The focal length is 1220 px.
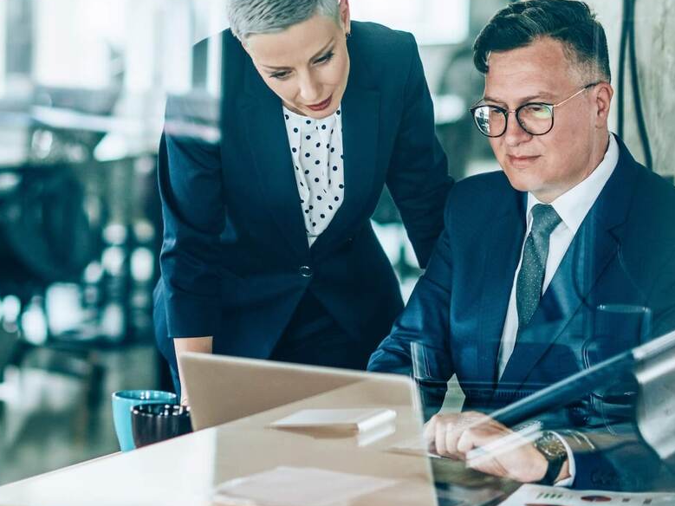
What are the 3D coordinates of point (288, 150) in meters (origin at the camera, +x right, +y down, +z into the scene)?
(-0.09, -0.19, 2.23)

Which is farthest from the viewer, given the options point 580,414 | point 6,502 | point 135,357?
point 135,357

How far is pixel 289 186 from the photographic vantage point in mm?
2257

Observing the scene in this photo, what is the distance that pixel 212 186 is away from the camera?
2.30 metres

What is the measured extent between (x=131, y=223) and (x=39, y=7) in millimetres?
590

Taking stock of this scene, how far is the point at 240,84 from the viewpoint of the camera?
7.37ft

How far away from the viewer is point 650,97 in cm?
195

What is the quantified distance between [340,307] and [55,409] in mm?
1315

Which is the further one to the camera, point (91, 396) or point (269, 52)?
point (91, 396)

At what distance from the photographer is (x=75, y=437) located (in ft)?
11.2

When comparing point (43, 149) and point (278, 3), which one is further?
point (43, 149)

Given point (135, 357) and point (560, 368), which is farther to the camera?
point (135, 357)

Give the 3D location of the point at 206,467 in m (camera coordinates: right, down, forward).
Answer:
(-0.20, 0.32, 1.85)

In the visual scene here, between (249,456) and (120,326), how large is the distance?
1.30 metres

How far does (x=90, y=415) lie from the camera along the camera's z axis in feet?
10.8

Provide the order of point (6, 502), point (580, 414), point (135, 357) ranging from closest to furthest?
point (6, 502)
point (580, 414)
point (135, 357)

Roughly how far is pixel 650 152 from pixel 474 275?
0.38m

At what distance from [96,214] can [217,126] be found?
0.97m

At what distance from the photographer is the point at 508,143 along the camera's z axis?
2134 mm

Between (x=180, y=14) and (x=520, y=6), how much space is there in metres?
0.93

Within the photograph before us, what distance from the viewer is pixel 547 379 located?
213 cm

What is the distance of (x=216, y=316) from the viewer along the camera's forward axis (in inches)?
92.1

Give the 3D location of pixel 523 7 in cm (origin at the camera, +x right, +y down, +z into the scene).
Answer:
(32, -42, 211)
